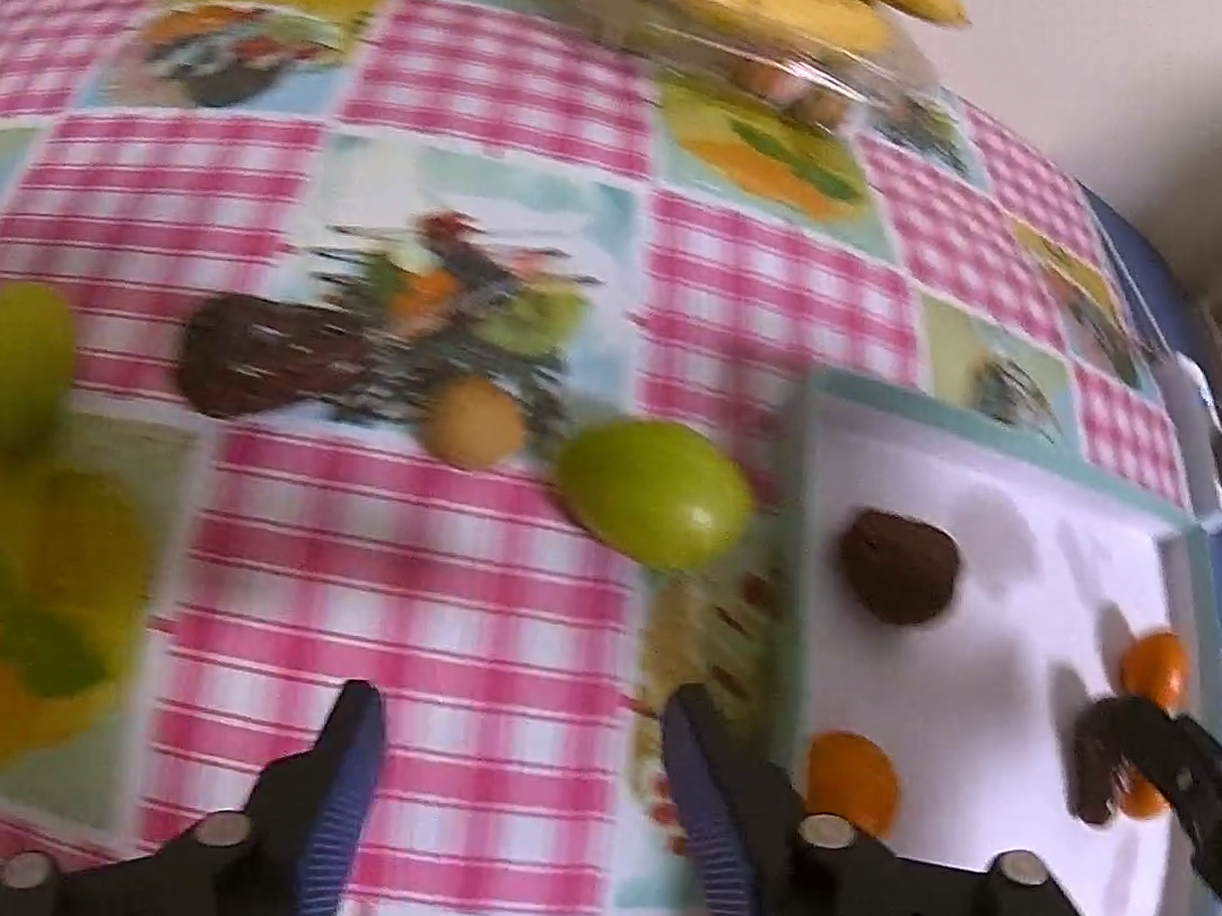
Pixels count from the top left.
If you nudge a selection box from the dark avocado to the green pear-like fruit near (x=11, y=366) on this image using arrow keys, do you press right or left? left
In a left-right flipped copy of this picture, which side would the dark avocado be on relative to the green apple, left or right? right
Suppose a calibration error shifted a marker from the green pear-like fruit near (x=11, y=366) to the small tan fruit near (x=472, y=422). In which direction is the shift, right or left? right
